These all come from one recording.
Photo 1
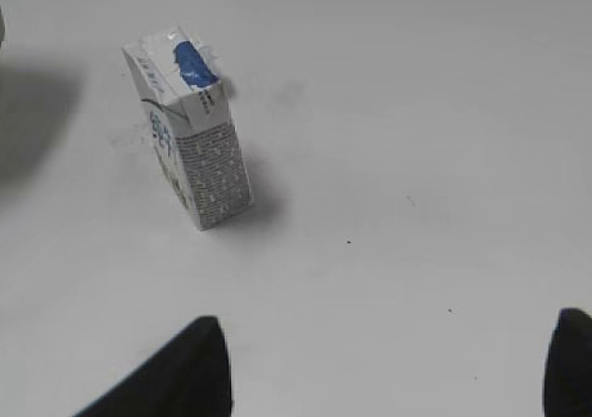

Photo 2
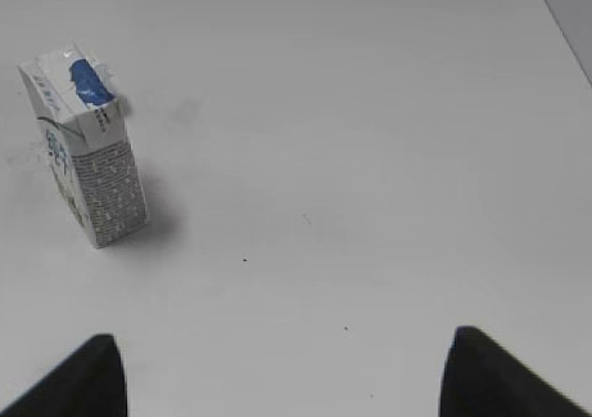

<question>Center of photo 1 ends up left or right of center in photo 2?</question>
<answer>left</answer>
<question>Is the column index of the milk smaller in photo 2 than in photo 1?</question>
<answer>yes</answer>
